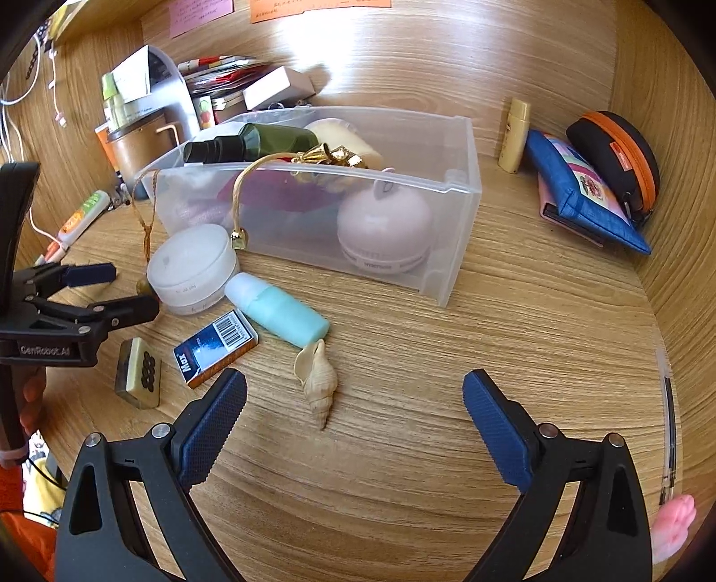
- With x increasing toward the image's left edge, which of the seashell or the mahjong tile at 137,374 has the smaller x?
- the seashell
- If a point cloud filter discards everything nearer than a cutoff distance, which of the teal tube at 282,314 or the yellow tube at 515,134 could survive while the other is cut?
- the yellow tube
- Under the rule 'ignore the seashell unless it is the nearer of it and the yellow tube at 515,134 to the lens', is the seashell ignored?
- no
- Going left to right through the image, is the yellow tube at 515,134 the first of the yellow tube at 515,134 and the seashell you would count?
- no
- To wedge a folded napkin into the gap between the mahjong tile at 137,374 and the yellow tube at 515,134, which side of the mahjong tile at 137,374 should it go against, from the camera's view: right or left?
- right
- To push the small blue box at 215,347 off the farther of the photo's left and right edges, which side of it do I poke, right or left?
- left
